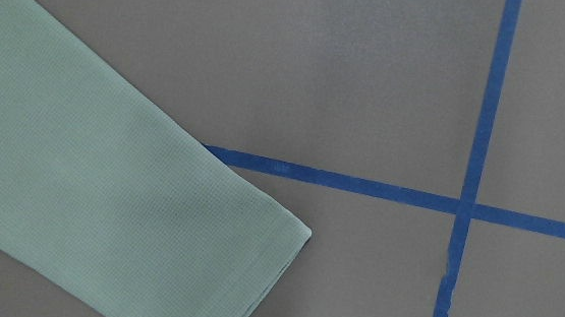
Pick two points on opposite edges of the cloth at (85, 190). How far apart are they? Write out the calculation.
True span: about 13.3 cm
Edges: (25, 263), (156, 107)
Span in pixels = sqrt((156 - 25)^2 + (263 - 107)^2) = 204 px
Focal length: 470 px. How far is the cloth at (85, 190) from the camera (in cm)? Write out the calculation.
Depth = focal length * true span / span in pixels = 470 * 13.3 / 204 = 30.6 cm
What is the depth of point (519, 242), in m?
0.30
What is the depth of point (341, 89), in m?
0.30
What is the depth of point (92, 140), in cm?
30.3
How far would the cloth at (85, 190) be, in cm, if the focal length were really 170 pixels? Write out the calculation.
Depth = focal length * true span / span in pixels = 170 * 13.3 / 204 = 11.1 cm
